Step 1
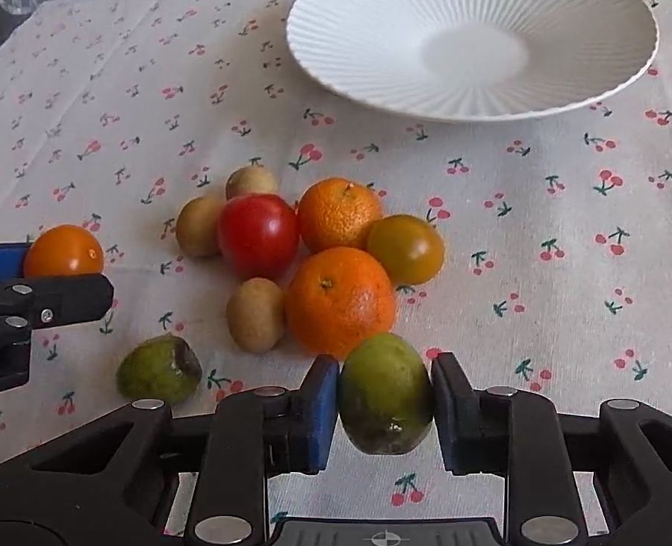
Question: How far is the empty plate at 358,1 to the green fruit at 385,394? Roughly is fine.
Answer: 29 cm

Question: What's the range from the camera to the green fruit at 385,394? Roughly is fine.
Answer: 12 cm

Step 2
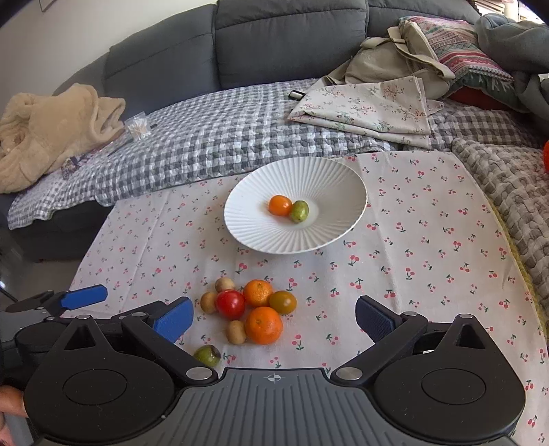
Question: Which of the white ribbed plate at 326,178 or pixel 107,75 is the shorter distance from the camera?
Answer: the white ribbed plate at 326,178

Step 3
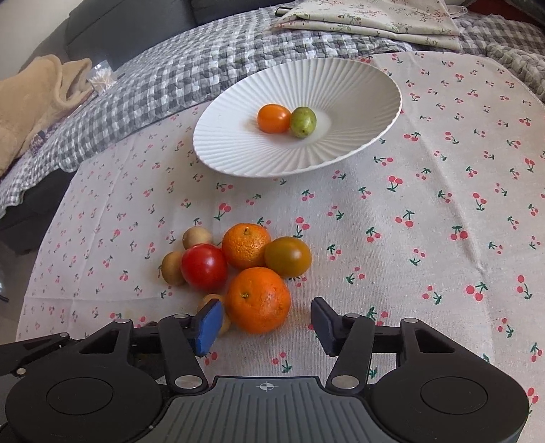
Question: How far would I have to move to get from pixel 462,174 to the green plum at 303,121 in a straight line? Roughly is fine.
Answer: 16 cm

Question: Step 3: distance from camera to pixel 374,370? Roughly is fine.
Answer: 14 cm

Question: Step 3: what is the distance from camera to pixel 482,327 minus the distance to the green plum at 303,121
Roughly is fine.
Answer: -13 cm

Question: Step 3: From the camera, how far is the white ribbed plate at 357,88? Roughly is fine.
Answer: 26 cm

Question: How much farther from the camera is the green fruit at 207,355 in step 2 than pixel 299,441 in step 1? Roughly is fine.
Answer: 17 cm

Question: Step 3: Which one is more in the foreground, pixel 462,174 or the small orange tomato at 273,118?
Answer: pixel 462,174

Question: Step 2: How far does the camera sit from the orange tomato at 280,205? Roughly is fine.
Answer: 40 cm

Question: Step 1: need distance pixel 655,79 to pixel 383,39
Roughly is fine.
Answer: 17 cm

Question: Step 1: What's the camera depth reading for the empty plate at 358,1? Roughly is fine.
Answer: 33 cm

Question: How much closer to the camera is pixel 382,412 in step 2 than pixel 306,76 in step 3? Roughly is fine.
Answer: 26 cm

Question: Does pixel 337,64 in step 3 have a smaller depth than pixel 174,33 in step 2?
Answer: yes

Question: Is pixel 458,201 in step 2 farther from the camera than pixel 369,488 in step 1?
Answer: yes

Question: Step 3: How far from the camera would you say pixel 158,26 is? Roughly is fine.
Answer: 69 cm

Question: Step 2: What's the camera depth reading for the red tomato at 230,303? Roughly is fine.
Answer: 30 cm

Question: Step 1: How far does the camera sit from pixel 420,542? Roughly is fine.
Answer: 6 cm

